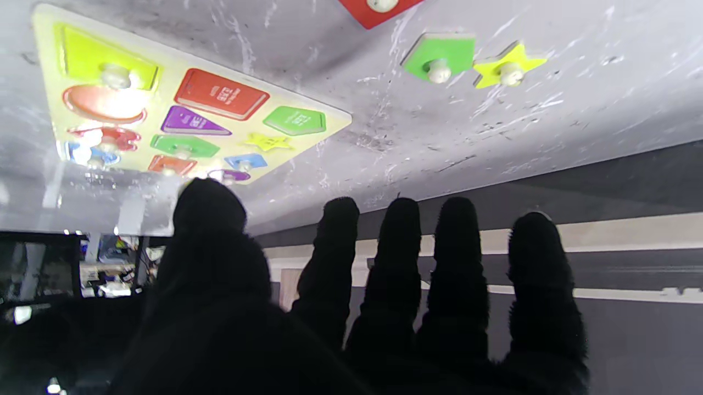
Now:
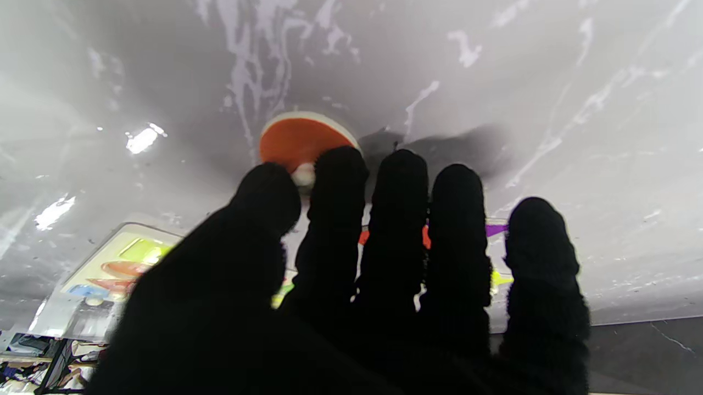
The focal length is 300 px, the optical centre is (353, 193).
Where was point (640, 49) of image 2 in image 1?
out of view
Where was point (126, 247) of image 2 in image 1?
[60, 51]
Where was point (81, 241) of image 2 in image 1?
[18, 61]
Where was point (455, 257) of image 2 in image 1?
moved
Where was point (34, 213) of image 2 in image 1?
out of view
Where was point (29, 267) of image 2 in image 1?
[8, 127]
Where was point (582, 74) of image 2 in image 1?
out of view
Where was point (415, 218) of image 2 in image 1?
moved
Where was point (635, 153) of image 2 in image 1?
out of view
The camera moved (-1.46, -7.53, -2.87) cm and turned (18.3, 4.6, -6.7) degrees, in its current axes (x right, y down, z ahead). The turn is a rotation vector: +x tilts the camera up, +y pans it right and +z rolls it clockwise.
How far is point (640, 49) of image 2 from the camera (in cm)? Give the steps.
Same point in image 1: out of view, so can't triangulate
Estimated depth ≈ 7.5 cm
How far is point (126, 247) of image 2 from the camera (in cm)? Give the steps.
Same point in image 1: (60, 51)
Lens distortion: too large to triangulate
Estimated depth ≈ 18.9 cm
